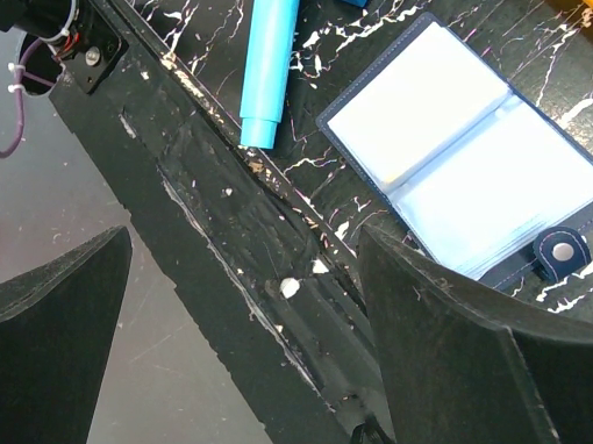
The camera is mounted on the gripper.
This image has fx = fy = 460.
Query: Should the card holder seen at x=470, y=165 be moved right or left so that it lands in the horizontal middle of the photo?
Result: Left.
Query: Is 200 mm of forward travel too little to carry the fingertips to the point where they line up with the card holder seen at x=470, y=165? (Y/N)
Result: N.
